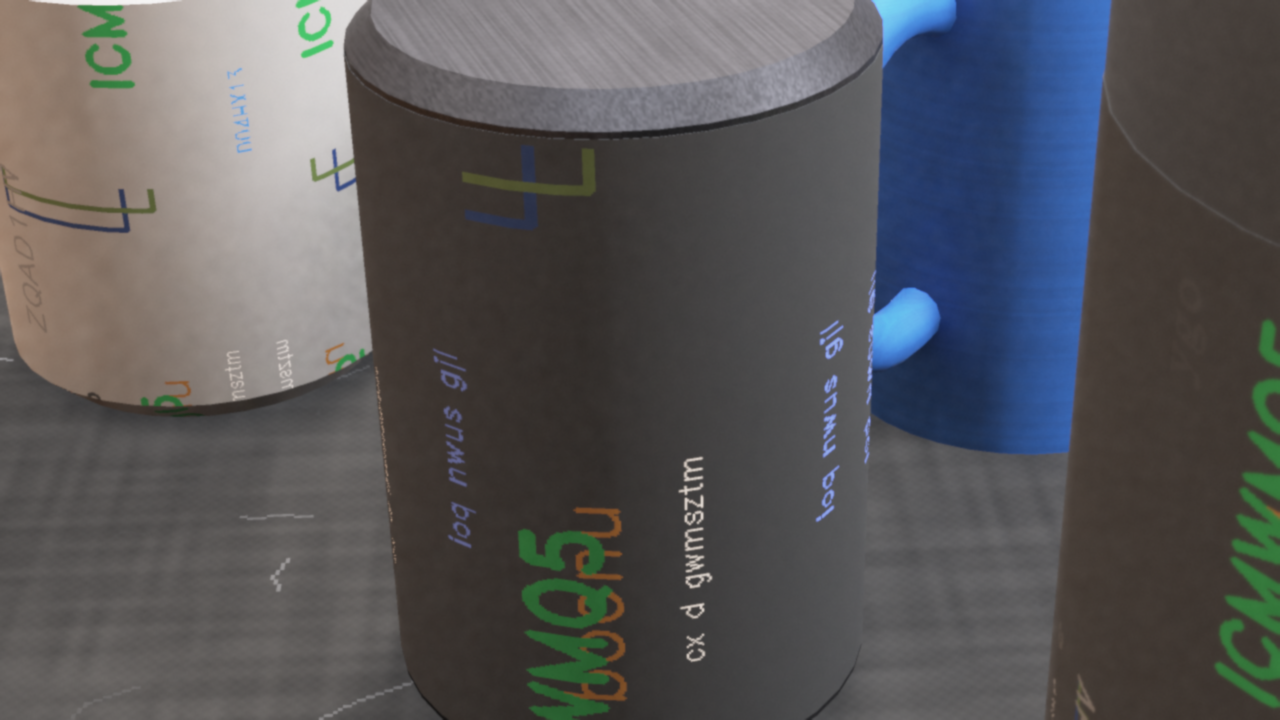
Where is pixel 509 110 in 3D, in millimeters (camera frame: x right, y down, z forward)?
(-16, -31, 262)

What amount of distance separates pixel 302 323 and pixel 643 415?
0.455 ft

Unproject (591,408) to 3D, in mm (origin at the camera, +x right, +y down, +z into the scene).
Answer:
(-6, 6, 279)

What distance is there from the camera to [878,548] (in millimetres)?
366

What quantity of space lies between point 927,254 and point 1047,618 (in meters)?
0.070

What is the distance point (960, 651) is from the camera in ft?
1.117

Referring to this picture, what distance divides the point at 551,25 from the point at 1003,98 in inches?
4.18

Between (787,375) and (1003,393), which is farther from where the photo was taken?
(1003,393)

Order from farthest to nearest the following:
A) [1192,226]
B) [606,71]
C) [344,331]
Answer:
1. [344,331]
2. [606,71]
3. [1192,226]

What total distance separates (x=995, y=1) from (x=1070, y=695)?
200 mm

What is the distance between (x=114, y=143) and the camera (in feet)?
1.231

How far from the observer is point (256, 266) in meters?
0.391

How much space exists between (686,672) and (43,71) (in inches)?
6.37

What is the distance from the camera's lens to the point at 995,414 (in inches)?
15.27

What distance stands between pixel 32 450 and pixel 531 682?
141 mm

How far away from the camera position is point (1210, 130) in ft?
0.443

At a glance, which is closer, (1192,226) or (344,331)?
(1192,226)

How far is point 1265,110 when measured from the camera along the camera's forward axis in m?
0.130

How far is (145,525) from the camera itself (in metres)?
0.377

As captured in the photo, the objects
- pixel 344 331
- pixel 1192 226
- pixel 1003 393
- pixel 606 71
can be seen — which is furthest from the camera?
pixel 344 331

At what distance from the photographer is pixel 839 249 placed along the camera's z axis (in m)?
0.285

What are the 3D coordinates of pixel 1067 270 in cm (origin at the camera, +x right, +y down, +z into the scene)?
(7.5, -1.6, 37.2)

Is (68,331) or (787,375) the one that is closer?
(787,375)
